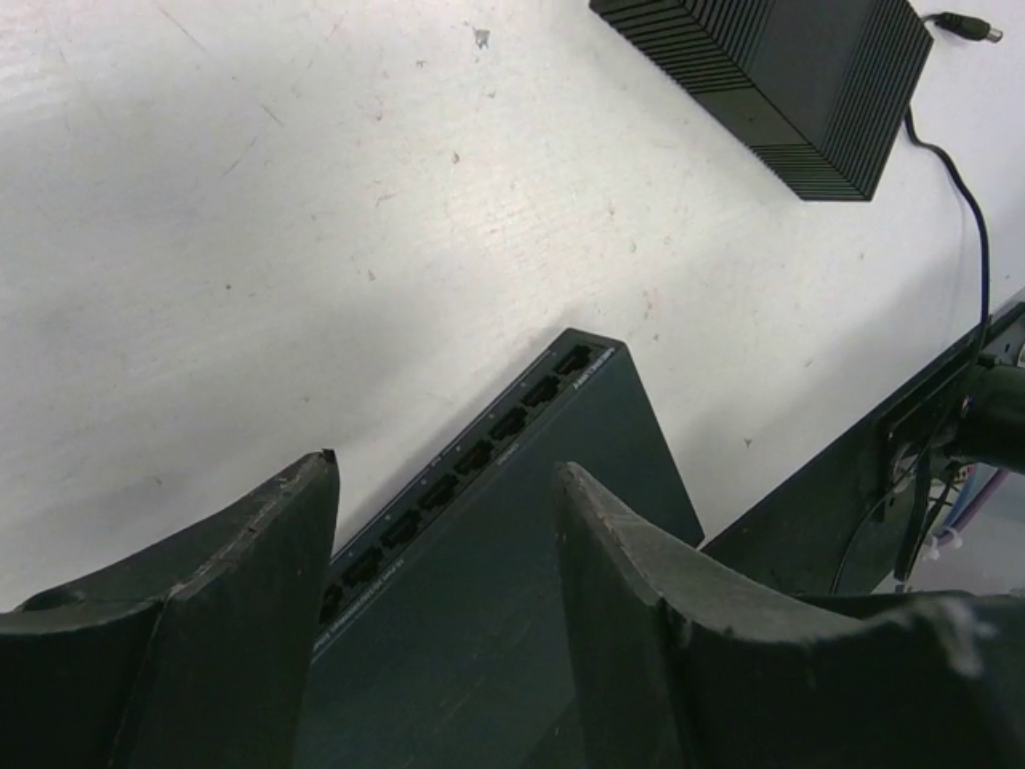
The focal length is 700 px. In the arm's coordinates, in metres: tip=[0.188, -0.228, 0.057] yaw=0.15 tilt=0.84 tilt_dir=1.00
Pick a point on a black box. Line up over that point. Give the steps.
Black box: pixel (801, 68)
Where the gripper would land: (342, 414)
Gap right in the picture ~ 0.150 m
Gap up in the picture ~ 0.096 m
Picture right, in the arm's axes = (cos(yaw), sin(yaw)) = (cos(0.15), sin(0.15)) = (0.989, 0.149)
Picture up, in the arm's axes = (-sin(yaw), cos(yaw)) = (-0.149, 0.989)
Move = gap right * picture right + gap up * picture up = 0.150 * (0.989, 0.149) + 0.096 * (-0.149, 0.989) = (0.134, 0.117) m
Goal = tip + move = (0.188, -0.228) + (0.134, 0.117) = (0.322, -0.111) m
Length of the move = sqrt(0.134**2 + 0.117**2) = 0.178 m
Lined up before moving (within 0.02 m)? 0.178 >= 0.02, so no
